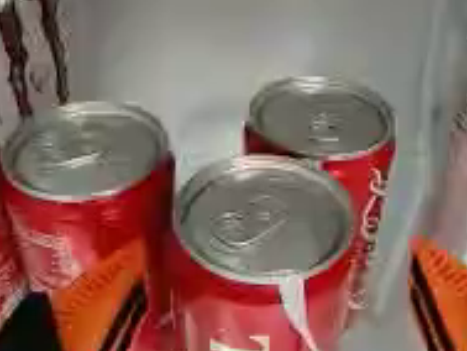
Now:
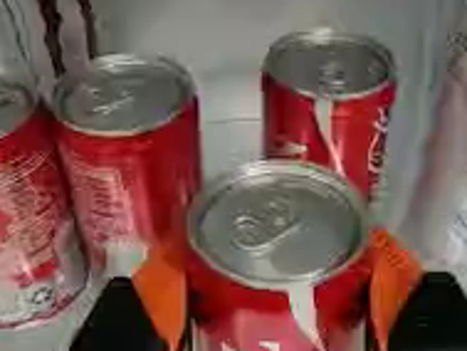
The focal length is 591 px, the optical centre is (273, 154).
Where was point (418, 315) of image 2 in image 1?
moved
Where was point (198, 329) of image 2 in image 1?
moved
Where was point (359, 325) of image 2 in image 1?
moved
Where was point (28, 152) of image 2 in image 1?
out of view
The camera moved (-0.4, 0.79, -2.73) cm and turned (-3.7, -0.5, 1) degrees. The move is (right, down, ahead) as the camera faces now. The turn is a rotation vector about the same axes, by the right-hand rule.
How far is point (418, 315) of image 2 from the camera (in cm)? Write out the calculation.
In image 1: it moved, so can't triangulate
Depth ~ 14.5 cm
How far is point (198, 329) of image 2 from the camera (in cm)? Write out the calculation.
In image 1: it moved, so can't triangulate
Depth ~ 17.2 cm
